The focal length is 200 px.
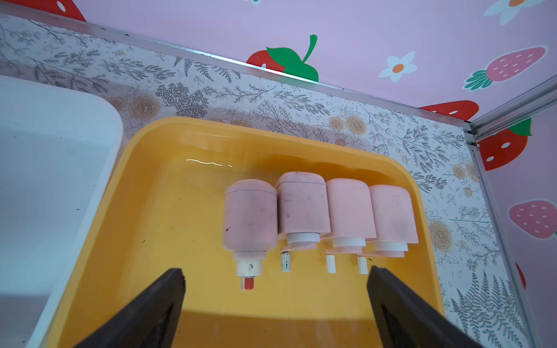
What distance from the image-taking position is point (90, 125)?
9.52 inches

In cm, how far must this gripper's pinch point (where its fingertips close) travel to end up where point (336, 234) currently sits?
12.7

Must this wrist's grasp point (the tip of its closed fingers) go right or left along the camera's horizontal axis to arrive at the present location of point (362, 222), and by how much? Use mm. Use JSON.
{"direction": "right", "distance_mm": 95}

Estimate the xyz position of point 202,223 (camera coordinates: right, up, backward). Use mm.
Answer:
(-95, -65, -255)

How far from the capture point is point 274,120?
1.104ft

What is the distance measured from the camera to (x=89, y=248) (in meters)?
0.168

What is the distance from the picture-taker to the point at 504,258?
1.145 feet

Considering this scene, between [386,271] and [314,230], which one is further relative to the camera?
[314,230]

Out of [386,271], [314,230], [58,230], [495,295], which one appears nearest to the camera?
[386,271]

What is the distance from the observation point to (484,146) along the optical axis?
0.459m

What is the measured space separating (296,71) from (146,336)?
1.363ft

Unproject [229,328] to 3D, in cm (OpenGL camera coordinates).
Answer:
(-5.2, -16.8, -22.4)

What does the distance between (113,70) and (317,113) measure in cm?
34.1

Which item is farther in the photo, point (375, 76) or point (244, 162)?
point (375, 76)

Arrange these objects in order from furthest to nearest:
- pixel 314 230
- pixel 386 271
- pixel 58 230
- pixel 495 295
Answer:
pixel 495 295, pixel 58 230, pixel 314 230, pixel 386 271

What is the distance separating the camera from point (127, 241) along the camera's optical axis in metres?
0.221

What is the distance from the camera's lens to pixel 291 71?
396mm

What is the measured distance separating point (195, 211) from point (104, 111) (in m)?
0.146

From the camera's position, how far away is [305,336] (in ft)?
0.774

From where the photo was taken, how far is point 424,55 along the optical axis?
341 millimetres

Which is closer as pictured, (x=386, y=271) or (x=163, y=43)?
(x=386, y=271)

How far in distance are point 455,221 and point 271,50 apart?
16.97 inches

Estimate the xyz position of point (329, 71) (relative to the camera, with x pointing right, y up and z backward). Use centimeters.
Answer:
(10.7, 18.3, -38.7)

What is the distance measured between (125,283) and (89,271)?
61 millimetres

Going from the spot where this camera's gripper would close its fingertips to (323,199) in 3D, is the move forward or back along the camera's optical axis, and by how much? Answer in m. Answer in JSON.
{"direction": "forward", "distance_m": 0.118}

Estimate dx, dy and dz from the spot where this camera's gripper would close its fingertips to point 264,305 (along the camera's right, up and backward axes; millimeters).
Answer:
(-14, -103, -143)

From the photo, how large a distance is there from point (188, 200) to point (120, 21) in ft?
1.088
